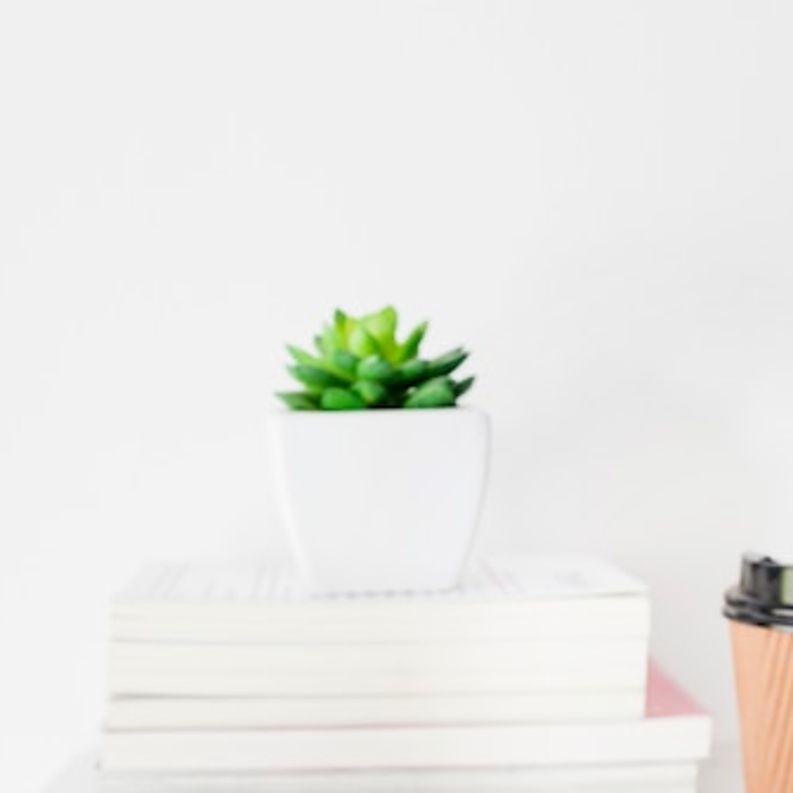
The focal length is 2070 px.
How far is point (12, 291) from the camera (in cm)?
95.7
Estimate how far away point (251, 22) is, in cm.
95.8
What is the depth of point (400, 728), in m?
0.78
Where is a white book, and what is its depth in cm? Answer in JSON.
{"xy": [416, 739], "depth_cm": 77.6}
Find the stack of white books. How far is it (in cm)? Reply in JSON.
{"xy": [395, 711], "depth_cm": 78.1}
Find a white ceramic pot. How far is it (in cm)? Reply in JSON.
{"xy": [381, 494], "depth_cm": 81.0}
